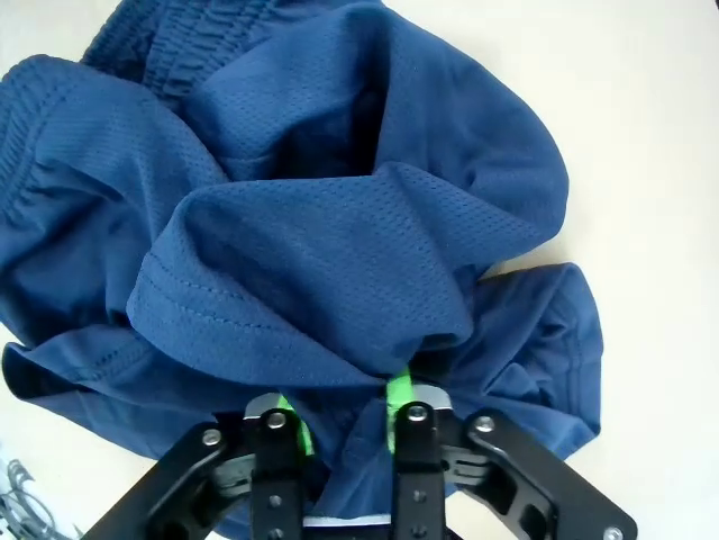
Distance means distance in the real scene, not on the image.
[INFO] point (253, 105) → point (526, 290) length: 0.124 m
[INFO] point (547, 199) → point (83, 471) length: 0.341 m
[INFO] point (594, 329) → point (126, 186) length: 0.192 m
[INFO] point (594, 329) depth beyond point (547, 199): 0.049 m
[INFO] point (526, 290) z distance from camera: 0.159 m
